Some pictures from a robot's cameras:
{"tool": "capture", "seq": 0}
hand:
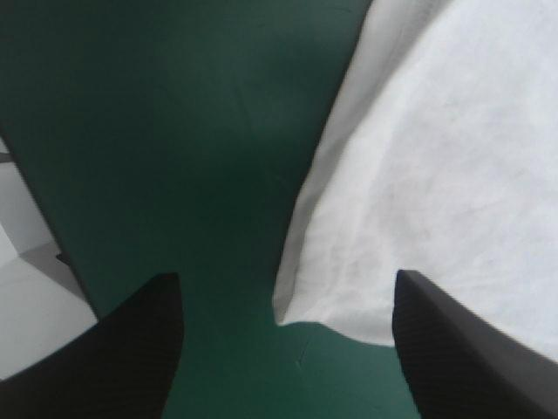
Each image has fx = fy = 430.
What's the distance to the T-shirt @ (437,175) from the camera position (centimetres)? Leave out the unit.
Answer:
14.2
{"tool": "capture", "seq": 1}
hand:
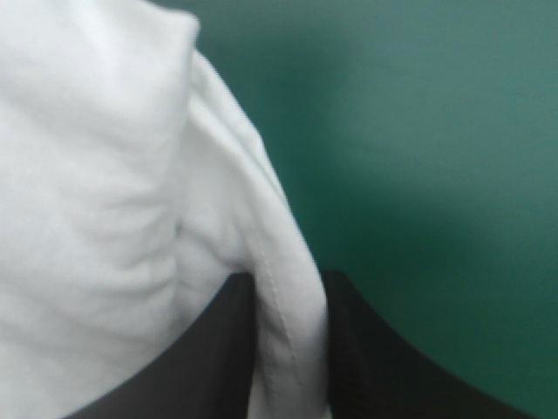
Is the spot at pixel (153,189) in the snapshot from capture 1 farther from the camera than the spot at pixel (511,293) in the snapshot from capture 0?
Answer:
no
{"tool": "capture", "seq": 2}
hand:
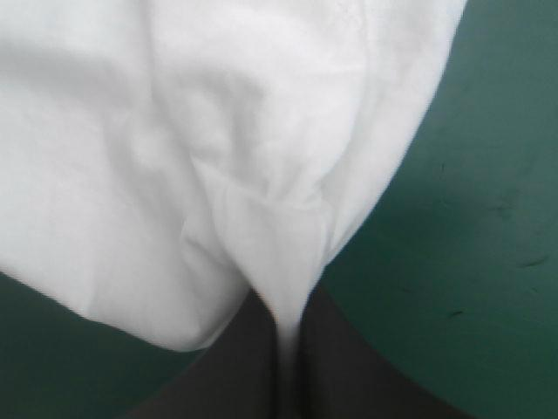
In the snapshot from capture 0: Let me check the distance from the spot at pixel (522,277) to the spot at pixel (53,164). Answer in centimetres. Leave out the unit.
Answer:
16.7
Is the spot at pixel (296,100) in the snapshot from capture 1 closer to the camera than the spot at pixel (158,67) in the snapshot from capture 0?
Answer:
yes
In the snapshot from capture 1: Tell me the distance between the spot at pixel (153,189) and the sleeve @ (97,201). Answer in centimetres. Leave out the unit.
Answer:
1.4
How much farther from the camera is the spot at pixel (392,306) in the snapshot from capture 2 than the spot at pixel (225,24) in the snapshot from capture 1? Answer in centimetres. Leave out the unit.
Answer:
6.6
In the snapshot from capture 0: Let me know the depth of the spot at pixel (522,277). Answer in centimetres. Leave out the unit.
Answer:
14.7
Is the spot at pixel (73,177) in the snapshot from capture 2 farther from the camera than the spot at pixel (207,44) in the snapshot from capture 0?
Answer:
yes
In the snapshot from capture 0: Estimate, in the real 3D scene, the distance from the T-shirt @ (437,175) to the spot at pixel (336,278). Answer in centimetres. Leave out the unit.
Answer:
4.9
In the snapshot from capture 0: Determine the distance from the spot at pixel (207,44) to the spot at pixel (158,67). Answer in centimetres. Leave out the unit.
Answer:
1.8
